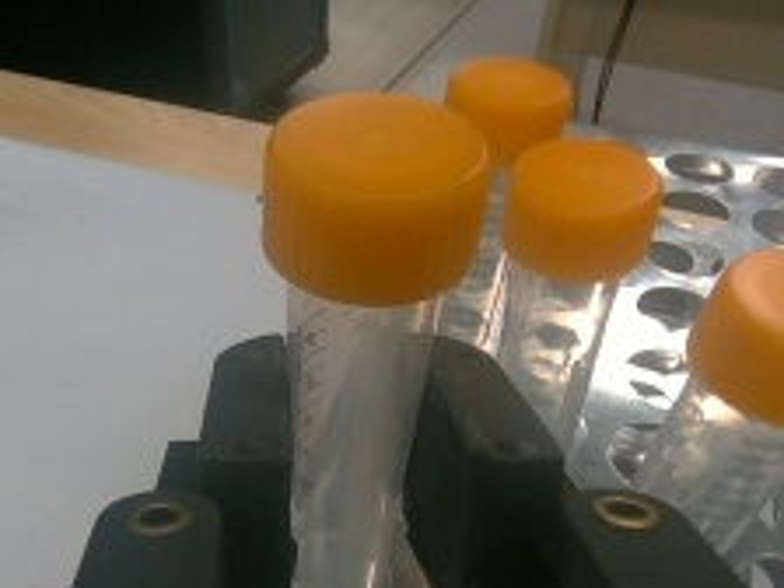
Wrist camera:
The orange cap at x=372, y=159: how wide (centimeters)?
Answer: 1.7 centimeters
